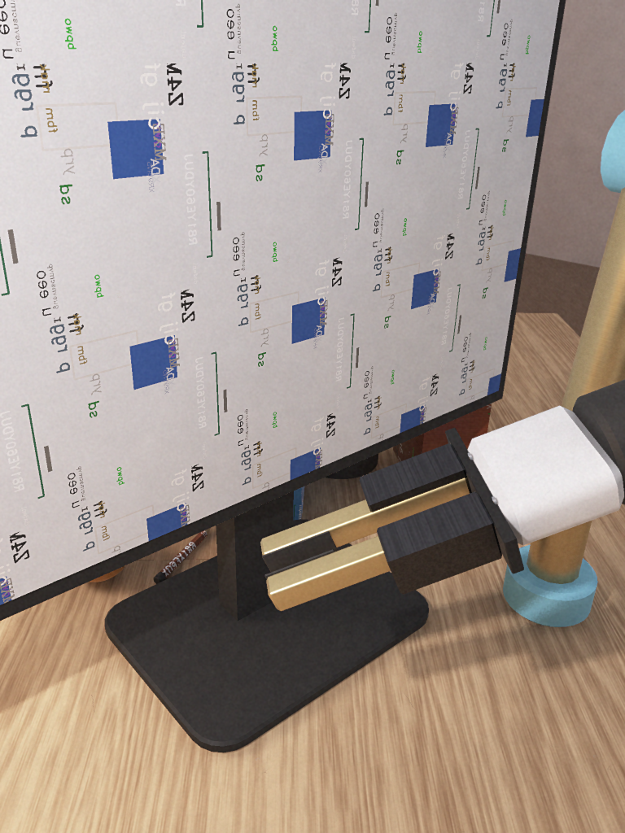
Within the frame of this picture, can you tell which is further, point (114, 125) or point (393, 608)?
point (393, 608)

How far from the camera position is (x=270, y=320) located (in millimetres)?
466

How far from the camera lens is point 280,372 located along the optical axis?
1.603ft

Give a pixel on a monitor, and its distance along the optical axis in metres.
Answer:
[247,302], 0.449 metres

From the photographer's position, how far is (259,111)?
1.328 ft

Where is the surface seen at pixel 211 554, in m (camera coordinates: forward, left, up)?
(0.658, 0.091, -0.124)

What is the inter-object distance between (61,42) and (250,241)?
0.476 feet

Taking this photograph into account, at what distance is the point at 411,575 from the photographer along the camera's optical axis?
0.345 m

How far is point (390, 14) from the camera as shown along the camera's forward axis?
0.439 m

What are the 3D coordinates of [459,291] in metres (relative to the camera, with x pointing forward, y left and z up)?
(0.585, -0.117, 0.100)

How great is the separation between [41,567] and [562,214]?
4.041m

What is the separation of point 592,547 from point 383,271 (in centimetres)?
34.8

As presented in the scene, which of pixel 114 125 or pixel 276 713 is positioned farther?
pixel 276 713

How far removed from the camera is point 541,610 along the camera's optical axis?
579 millimetres

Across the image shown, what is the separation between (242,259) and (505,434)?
18.4 cm

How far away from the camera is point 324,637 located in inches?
21.94

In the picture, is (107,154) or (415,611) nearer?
(107,154)

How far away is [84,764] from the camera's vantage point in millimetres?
467
